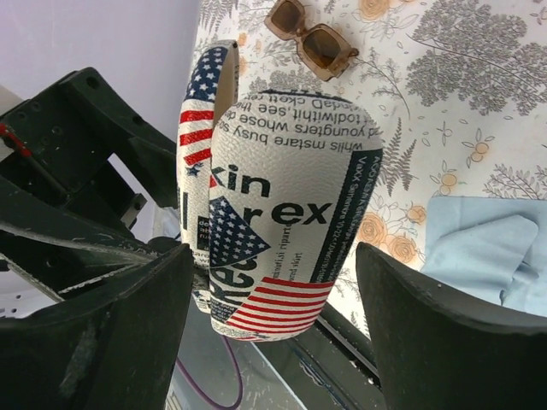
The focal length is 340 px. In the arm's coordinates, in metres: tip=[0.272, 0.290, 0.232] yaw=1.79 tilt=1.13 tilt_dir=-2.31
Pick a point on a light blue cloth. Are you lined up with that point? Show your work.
Light blue cloth: pixel (485, 243)
Spot straight below the gripper: (468, 223)
Offset right in the image ≈ 0.016 m
Offset up in the image ≈ -0.014 m
Image right, in the arm's axes = (cos(yaw), sin(yaw)) = (cos(1.79), sin(1.79)) = (-0.217, 0.976)
Image up, in the arm's axes = (-sin(yaw), cos(yaw)) = (-0.976, -0.217)
Move = offset right · image right + offset up · image up = 0.016 · (-0.217, 0.976) + (-0.014) · (-0.976, -0.217) = (0.010, 0.019) m
Goal = tip + move = (0.272, 0.290) + (0.010, 0.019) = (0.282, 0.309) m
Length of the move = √(0.010² + 0.019²) = 0.021 m
Lined up (within 0.02 m)? 0.021 ≥ 0.02, so no
